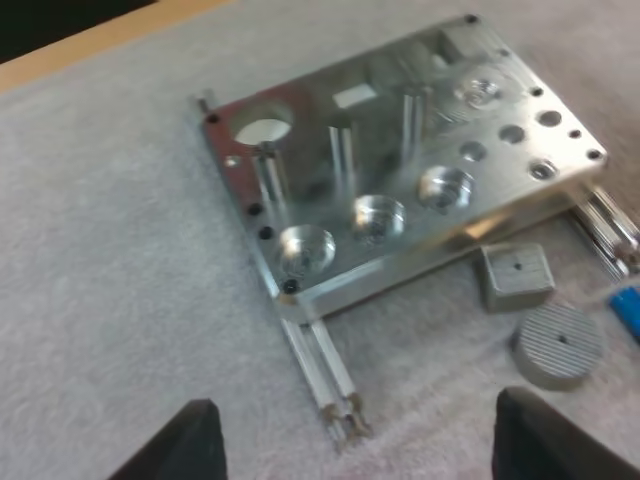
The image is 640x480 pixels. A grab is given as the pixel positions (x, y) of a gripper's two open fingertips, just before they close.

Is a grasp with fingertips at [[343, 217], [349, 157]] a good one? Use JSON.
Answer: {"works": false, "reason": "finger_hits_object"}

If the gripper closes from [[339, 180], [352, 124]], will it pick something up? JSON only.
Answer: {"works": true}

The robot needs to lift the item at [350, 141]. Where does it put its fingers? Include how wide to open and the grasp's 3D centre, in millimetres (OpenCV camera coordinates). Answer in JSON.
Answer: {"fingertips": [[331, 181], [362, 124]], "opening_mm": 54, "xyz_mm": [10, -68, 418]}

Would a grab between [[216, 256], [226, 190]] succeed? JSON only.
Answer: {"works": false, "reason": "misses"}

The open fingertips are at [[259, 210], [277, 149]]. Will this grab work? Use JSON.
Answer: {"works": true}

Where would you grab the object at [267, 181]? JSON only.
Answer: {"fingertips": [[245, 187], [299, 171]]}

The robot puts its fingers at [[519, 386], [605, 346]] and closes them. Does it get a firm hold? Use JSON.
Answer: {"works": true}

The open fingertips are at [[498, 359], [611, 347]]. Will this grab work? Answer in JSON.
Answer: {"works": true}

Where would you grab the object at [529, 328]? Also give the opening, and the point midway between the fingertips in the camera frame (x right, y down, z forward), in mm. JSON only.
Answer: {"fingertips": [[502, 325], [608, 381]], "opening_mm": 72, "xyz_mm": [143, 66, 396]}

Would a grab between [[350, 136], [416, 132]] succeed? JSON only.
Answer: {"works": false, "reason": "finger_hits_object"}

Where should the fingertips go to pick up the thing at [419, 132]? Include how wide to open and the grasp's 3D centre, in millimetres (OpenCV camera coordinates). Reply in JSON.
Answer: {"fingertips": [[373, 130], [459, 117]], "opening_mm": 60, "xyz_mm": [58, -89, 426]}

